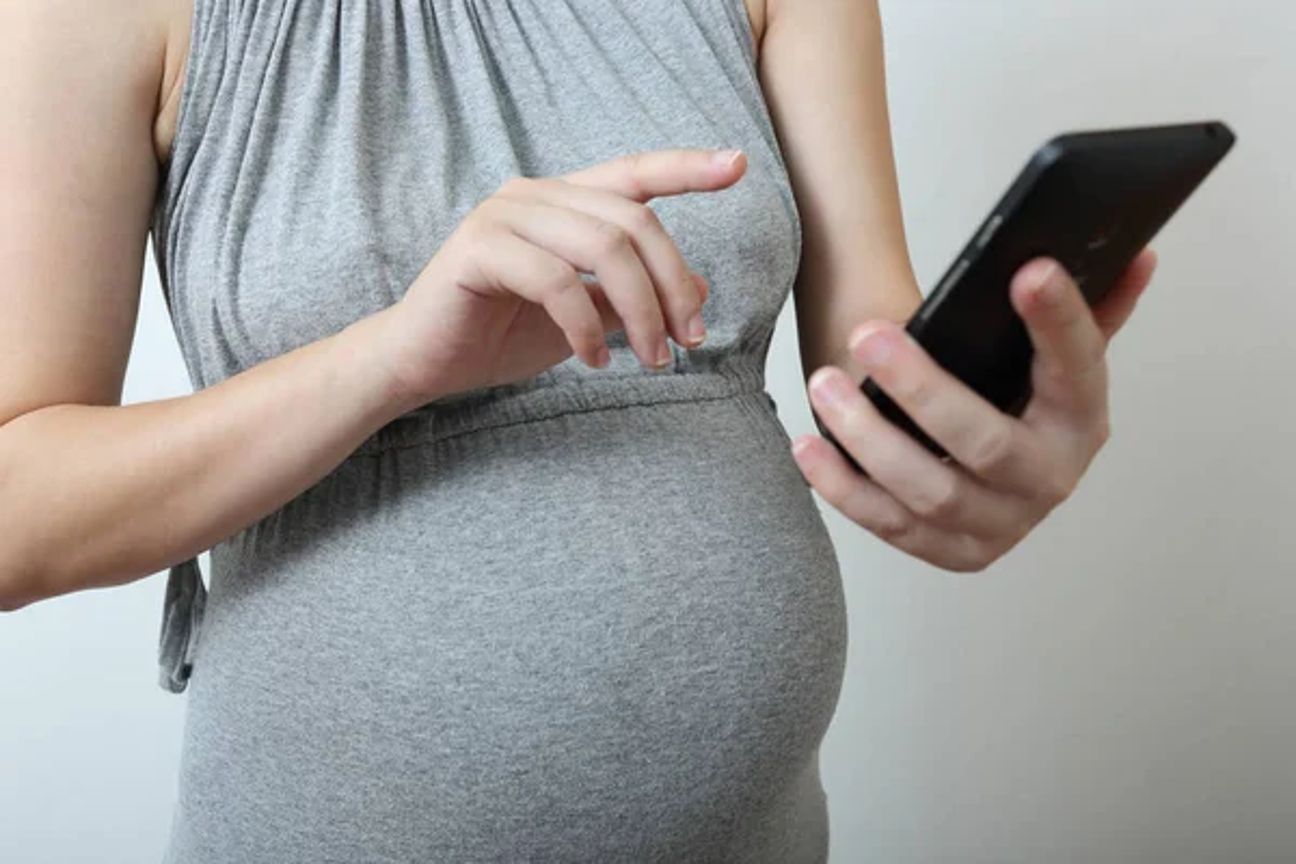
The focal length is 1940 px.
Quick one: depth of the black smartphone at [1061, 225], in centimeters?
about 65.1 cm
How long is it, the black smartphone at [1061, 225], in centimeters?
about 17.0 cm
